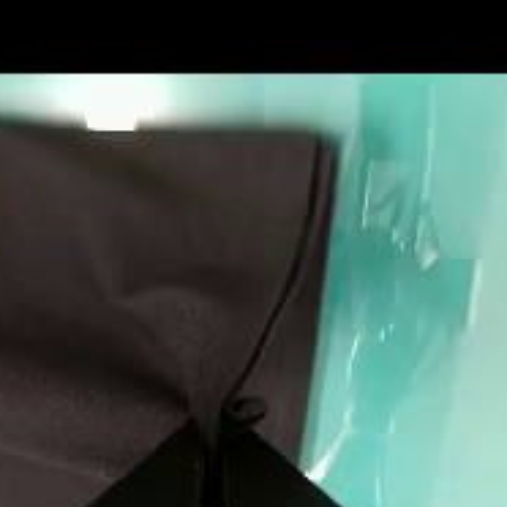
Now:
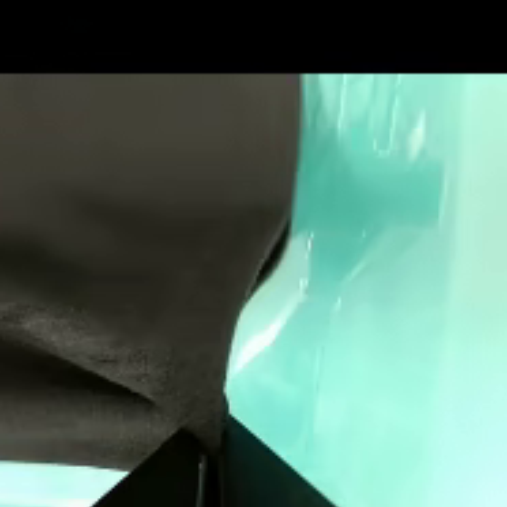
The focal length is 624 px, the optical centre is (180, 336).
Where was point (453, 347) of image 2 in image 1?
out of view
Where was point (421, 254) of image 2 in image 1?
out of view
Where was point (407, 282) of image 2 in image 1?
out of view
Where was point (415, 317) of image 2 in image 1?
out of view
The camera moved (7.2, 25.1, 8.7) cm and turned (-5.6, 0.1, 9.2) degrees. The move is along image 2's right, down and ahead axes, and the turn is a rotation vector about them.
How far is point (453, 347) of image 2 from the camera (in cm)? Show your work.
Same point in image 1: out of view, so can't triangulate
Depth by eye ~ 26.3 cm
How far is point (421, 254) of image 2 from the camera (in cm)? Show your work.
Same point in image 1: out of view, so can't triangulate
Depth by eye ~ 24.9 cm
